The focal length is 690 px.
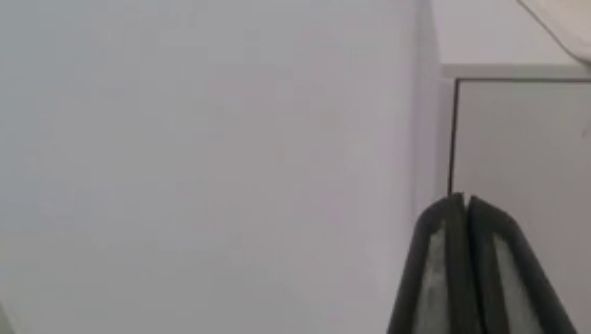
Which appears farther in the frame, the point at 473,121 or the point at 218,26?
the point at 218,26

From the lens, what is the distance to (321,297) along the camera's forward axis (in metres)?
0.730

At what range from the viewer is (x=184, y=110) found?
0.633 meters

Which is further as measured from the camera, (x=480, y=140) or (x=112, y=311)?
(x=112, y=311)

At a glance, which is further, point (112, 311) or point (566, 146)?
point (112, 311)

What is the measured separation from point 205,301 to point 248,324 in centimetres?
5.4

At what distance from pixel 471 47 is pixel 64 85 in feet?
1.312

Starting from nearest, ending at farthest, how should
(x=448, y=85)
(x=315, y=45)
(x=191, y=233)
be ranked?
(x=448, y=85), (x=315, y=45), (x=191, y=233)

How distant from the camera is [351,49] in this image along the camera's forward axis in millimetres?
588

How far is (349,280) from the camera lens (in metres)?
0.713

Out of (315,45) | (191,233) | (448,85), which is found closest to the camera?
(448,85)

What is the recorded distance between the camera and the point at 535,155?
1.166 ft

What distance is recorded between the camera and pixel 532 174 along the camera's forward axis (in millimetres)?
362

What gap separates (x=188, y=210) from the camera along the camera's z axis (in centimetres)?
68.5

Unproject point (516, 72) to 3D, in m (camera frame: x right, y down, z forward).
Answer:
(0.107, -0.046, 0.331)

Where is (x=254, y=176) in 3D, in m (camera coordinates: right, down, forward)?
(-0.037, 0.010, 0.658)

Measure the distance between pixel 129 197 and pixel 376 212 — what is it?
233 millimetres

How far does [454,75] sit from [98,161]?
41.9 cm

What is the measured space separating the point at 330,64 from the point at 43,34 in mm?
231

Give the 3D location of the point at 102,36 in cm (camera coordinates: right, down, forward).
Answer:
(-15.3, -10.2, 60.5)

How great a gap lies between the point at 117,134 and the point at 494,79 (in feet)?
1.324

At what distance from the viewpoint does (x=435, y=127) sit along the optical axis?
1.154 ft

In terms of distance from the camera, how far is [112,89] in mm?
629
